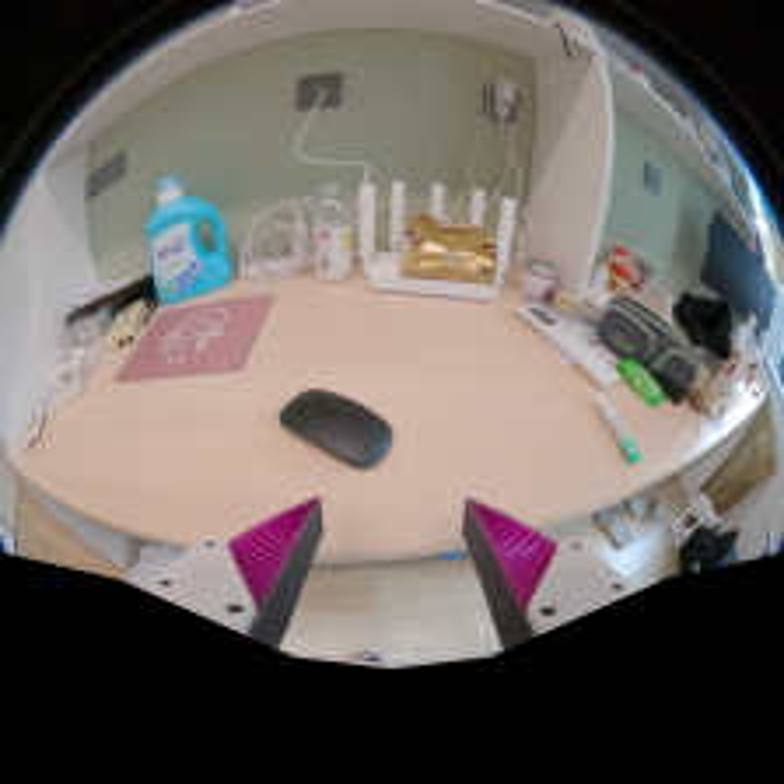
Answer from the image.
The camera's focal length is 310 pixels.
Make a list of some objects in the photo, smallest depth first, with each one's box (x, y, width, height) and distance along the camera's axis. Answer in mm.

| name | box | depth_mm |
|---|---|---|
| black computer mouse | [280, 388, 112, 81] | 276 |
| white and green tube | [595, 396, 45, 66] | 292 |
| green plastic object | [616, 357, 49, 49] | 349 |
| pink mouse pad | [116, 294, 157, 88] | 404 |
| white remote control | [518, 304, 102, 84] | 408 |
| gold foil snack bag | [402, 217, 95, 70] | 448 |
| blue detergent bottle | [147, 175, 84, 129] | 454 |
| small jar | [522, 256, 38, 48] | 482 |
| clear plastic bottle | [315, 182, 39, 98] | 483 |
| white wifi router | [360, 182, 158, 119] | 505 |

